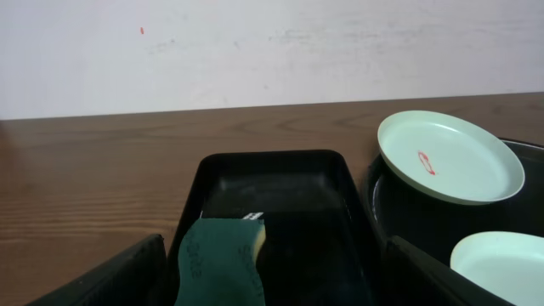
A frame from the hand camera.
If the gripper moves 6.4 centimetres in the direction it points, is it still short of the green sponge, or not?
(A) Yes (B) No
(A)

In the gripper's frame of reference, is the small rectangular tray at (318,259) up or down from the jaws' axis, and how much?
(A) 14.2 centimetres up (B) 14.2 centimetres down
(B)

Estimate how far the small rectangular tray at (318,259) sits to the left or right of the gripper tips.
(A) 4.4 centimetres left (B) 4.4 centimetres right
(B)

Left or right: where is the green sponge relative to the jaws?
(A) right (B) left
(B)

